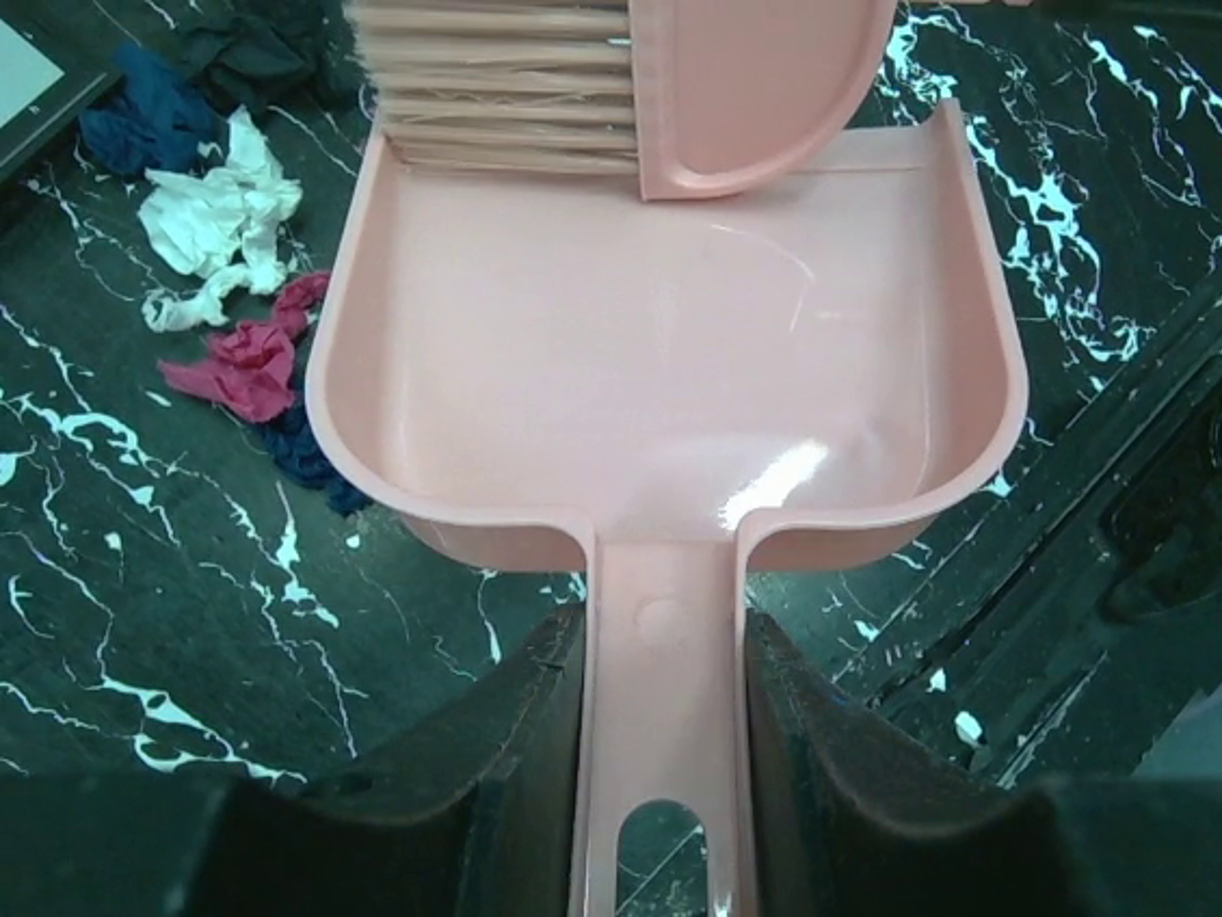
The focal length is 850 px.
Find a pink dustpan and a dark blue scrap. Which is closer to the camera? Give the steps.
Pink dustpan: pixel (665, 401), depth ≈ 18.7 cm
Dark blue scrap: pixel (156, 124), depth ≈ 33.2 cm
Depths: 18.7 < 33.2
Closer: pink dustpan
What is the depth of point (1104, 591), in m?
0.45
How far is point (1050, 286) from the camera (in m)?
0.45
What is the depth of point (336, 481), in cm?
35.3
